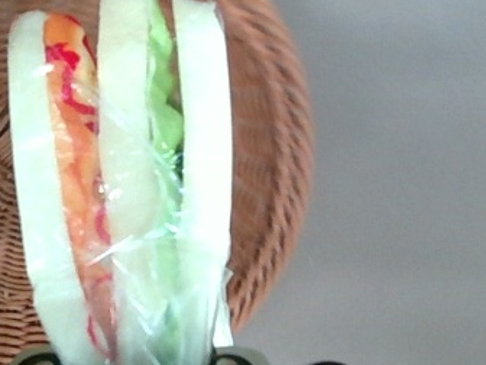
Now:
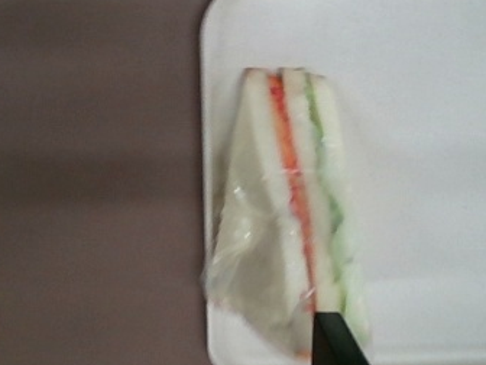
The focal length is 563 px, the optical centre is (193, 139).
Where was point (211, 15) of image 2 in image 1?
out of view
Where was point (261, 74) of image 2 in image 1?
out of view
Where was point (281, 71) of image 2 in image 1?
out of view
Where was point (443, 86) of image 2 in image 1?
out of view
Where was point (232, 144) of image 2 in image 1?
out of view
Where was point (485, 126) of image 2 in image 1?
out of view
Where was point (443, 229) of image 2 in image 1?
out of view
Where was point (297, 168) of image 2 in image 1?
out of view
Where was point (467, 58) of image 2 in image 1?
out of view
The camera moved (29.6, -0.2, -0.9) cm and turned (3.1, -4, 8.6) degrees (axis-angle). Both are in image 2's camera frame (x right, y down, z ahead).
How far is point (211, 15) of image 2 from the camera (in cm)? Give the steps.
Same point in image 1: out of view, so can't triangulate
Estimated depth ≈ 30.2 cm
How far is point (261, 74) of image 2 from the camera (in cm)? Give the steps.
Same point in image 1: out of view, so can't triangulate
Estimated depth ≈ 31.3 cm
